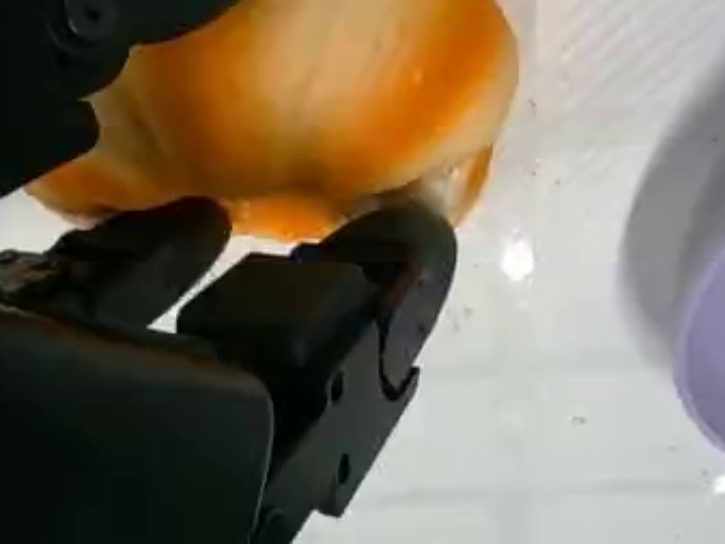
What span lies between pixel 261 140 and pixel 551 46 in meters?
0.065

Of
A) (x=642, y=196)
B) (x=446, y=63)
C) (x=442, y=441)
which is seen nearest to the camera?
(x=446, y=63)

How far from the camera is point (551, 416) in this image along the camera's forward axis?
278mm

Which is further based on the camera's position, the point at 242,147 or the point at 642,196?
the point at 642,196

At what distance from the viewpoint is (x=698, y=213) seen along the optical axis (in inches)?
8.31

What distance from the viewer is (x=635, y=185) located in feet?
0.674

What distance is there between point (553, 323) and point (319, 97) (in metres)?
0.117

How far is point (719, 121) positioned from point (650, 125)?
15mm

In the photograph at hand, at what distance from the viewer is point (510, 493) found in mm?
316

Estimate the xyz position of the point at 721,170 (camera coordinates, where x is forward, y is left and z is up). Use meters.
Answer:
(0.201, -0.083, 0.024)

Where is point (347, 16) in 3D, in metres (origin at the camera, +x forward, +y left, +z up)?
(0.152, 0.003, 0.047)

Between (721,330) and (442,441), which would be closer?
(721,330)

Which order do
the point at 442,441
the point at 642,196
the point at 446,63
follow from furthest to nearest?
1. the point at 442,441
2. the point at 642,196
3. the point at 446,63

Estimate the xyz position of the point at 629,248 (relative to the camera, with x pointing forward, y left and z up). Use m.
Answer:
(0.221, -0.067, 0.006)

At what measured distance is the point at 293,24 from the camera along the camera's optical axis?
0.494 feet

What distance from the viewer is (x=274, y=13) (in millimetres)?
149

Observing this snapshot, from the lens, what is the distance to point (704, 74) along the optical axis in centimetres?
18.2

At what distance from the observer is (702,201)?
8.20 inches

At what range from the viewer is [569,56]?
17.9 centimetres

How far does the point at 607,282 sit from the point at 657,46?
7.3 cm

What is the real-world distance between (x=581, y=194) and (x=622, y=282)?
0.035 metres

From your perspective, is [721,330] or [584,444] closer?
[721,330]
